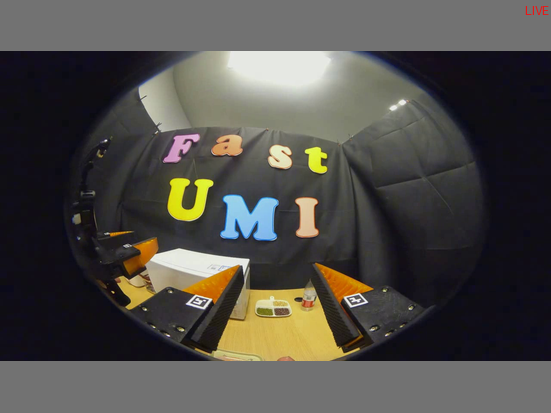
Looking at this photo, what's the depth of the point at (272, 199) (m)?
0.847 m
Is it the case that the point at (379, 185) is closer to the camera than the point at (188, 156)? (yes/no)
yes
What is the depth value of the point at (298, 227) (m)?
0.850 m
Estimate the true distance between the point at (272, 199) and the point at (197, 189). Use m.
0.497 m
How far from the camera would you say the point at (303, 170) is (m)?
0.911 m
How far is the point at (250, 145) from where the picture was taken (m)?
0.895 m
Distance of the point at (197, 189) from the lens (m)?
0.782 m
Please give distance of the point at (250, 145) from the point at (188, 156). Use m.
0.483 m
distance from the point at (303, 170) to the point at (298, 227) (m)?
0.444 m
